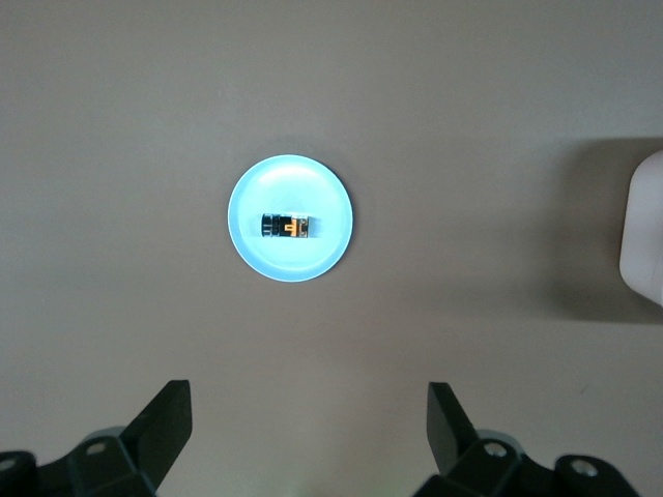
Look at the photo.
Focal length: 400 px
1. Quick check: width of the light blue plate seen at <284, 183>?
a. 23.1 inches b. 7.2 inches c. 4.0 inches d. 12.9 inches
b
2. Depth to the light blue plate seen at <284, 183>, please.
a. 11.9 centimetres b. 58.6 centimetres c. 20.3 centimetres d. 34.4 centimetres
b
